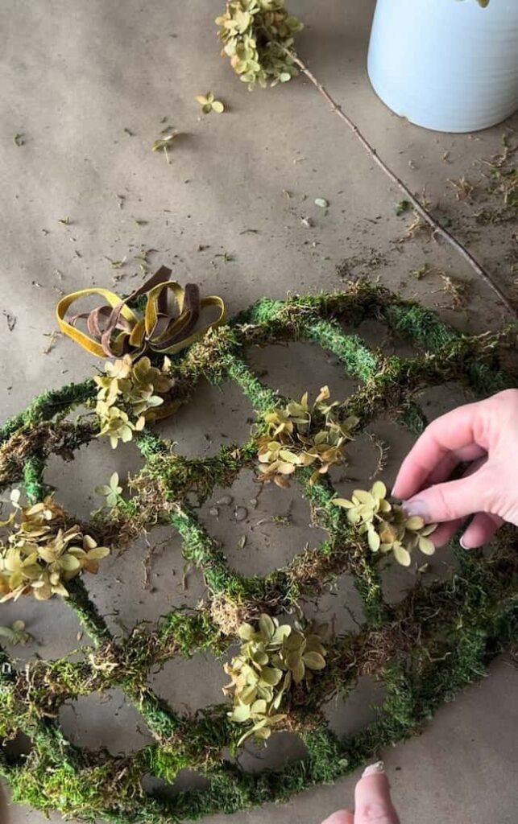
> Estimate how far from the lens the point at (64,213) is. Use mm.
Close to 958 mm.
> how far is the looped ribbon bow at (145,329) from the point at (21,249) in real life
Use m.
About 0.178 m apart.
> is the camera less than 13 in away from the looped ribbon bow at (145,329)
No.
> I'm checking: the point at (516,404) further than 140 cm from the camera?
No.
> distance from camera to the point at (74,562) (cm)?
Roughly 70.9 cm.
